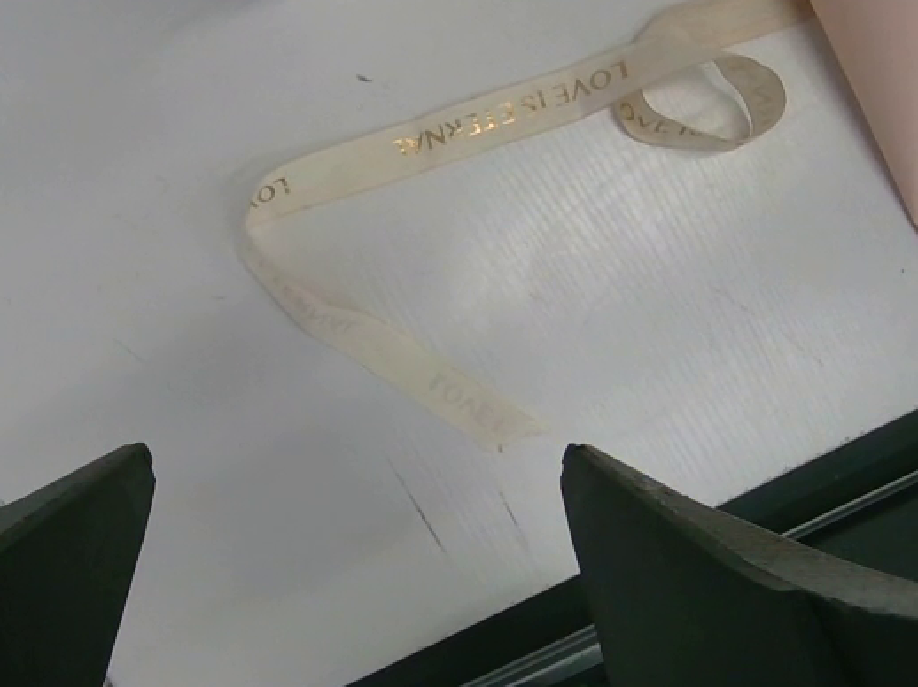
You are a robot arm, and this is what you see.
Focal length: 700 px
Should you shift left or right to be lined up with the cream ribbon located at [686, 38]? right
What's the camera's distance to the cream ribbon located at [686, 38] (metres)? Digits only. 0.313
